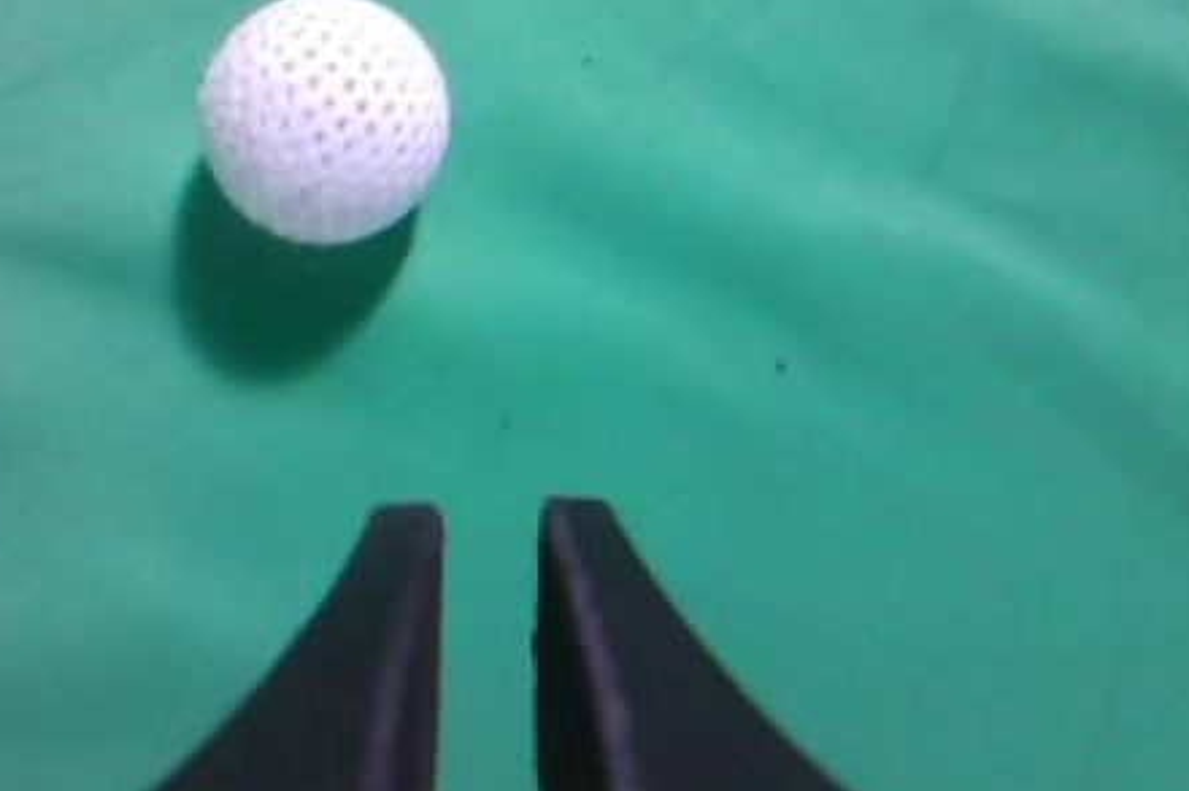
- The ball less wide than 56 millimetres?
- Yep
